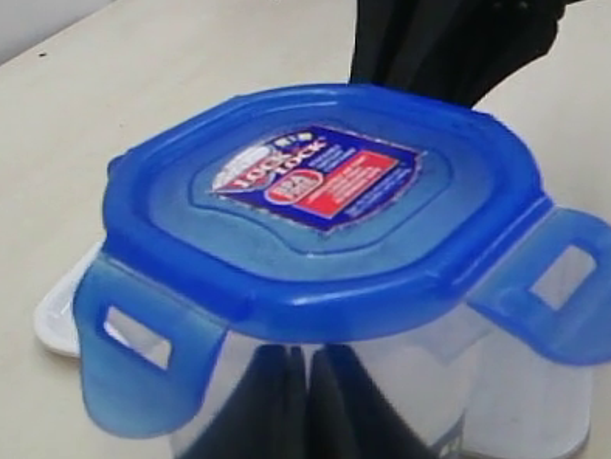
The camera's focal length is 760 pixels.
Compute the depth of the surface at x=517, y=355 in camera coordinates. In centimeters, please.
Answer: 34
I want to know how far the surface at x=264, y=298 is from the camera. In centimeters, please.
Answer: 13
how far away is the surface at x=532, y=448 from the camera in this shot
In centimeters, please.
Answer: 30
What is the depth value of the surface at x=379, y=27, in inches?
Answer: 9
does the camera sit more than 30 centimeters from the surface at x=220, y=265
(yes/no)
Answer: no
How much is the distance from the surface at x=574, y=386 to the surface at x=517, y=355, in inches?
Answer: 1
